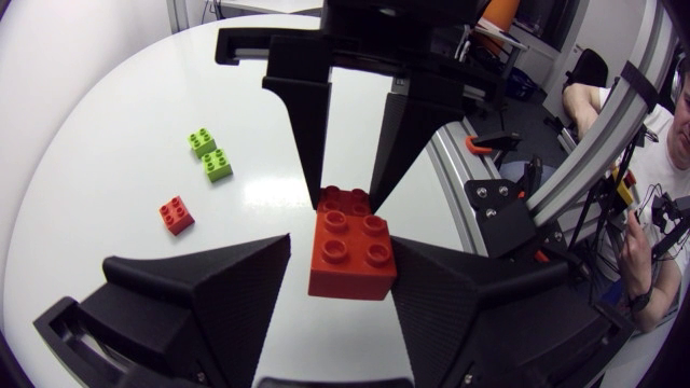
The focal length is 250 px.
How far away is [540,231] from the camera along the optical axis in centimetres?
16.7

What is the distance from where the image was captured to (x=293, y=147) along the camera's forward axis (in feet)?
1.067

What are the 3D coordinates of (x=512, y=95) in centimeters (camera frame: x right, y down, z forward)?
(185.6, -82.7, 194.2)

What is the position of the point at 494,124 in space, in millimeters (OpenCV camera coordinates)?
(1297, -409, 1640)

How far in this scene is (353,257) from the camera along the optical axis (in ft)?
0.285

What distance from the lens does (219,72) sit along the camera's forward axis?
44.4cm

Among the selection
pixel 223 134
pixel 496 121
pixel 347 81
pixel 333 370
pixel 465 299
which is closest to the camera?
pixel 465 299

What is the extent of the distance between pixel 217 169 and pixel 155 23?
1.027 meters

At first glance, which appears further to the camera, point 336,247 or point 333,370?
point 333,370

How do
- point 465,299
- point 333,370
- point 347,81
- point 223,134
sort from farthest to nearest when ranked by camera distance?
point 347,81 → point 223,134 → point 333,370 → point 465,299

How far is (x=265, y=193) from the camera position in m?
0.277

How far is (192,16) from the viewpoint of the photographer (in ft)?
3.350

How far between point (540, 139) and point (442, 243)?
222.8 cm

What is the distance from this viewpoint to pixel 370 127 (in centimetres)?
36.4

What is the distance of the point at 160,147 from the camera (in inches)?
12.04

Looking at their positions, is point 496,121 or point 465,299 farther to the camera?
point 496,121

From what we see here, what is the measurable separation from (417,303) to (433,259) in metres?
0.022

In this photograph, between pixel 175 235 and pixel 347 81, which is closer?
pixel 175 235

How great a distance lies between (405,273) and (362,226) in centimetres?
2.7

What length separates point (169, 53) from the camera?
0.522 m

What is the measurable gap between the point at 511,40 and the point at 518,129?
81.6cm

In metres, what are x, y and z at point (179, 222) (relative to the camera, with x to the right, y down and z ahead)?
(-0.166, 0.051, 0.224)

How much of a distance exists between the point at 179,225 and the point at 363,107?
324mm
